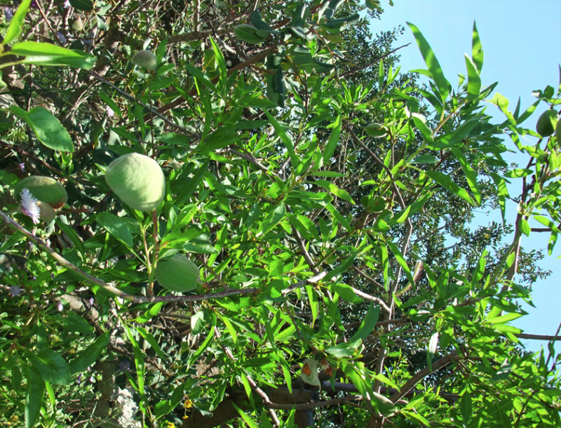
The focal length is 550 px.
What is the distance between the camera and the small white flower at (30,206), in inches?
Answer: 14.0 inches.
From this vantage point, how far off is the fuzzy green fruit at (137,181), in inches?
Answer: 13.1 inches.
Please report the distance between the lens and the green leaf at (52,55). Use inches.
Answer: 11.1 inches.
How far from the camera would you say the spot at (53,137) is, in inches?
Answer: 11.5 inches.
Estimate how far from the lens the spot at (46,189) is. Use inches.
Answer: 15.3 inches.
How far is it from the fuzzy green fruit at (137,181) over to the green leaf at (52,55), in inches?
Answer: 3.4 inches.
